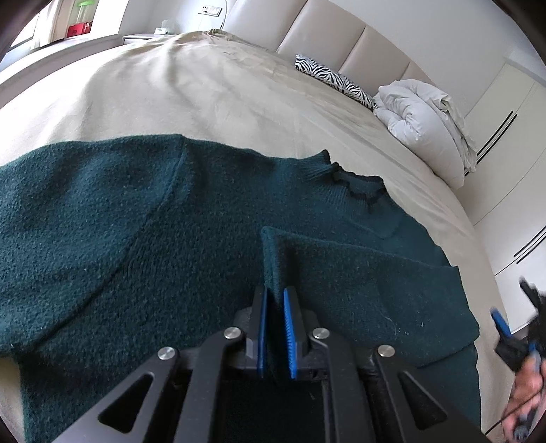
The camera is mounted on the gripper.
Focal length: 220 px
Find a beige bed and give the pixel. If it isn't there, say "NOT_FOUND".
201,91
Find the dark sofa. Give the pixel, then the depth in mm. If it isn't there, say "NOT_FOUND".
NOT_FOUND
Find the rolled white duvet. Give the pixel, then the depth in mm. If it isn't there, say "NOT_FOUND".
426,122, 758 millimeters
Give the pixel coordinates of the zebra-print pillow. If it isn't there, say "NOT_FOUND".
334,79
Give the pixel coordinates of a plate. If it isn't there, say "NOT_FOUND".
NOT_FOUND
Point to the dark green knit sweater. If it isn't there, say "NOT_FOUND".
130,232
